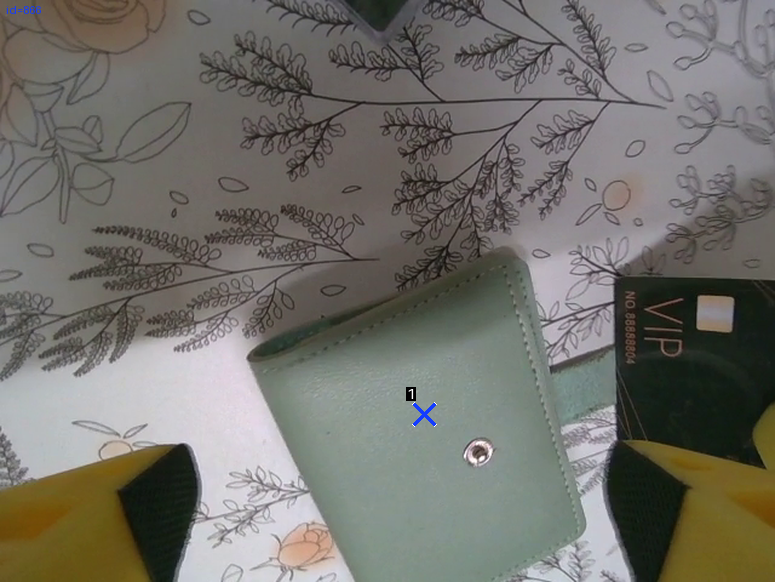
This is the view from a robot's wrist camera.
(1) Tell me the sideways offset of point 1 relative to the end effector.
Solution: right: 0.7 centimetres
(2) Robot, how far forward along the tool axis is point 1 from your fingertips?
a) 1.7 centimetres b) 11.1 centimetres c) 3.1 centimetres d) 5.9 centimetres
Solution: c)
